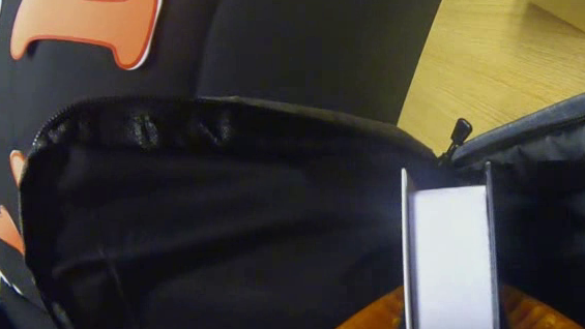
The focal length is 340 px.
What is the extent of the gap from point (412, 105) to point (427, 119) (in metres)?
0.064

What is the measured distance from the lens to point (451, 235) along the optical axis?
11.8 centimetres

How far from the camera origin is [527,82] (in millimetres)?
235

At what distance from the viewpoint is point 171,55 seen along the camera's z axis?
404mm

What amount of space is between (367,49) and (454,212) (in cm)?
40.1

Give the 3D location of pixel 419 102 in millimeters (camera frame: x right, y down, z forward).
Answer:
(187, -106, 461)

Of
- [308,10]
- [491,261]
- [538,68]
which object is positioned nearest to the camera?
[491,261]

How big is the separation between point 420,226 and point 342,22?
39.3 cm

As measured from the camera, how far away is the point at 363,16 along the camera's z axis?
42.6 centimetres

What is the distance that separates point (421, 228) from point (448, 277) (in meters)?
0.026

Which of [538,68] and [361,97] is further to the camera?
[361,97]

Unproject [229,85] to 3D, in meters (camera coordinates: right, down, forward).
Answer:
(-0.095, -0.118, 0.448)

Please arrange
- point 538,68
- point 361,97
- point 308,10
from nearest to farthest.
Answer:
point 538,68 → point 308,10 → point 361,97

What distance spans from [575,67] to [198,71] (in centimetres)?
43.3

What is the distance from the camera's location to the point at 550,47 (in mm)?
206

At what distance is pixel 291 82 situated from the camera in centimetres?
46.4

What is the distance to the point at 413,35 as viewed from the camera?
45.7 centimetres

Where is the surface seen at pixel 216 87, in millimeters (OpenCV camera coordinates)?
(-112, -114, 445)

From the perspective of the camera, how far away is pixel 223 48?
0.417 m

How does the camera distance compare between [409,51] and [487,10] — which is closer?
[487,10]

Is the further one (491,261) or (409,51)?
(409,51)

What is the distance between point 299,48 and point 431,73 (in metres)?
0.196

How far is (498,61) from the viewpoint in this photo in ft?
0.917
